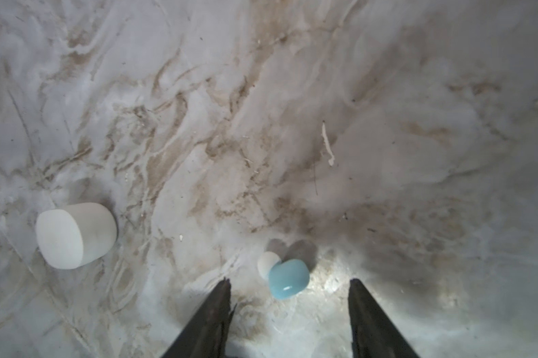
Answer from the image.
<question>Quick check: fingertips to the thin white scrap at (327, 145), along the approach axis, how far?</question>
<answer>3.6 cm</answer>
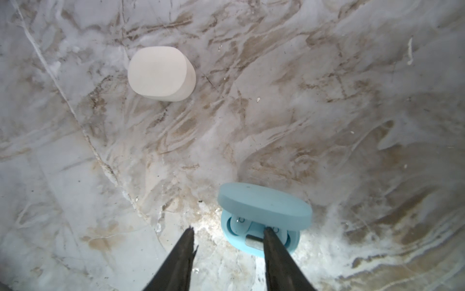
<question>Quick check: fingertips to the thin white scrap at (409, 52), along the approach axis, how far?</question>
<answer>7.1 cm</answer>
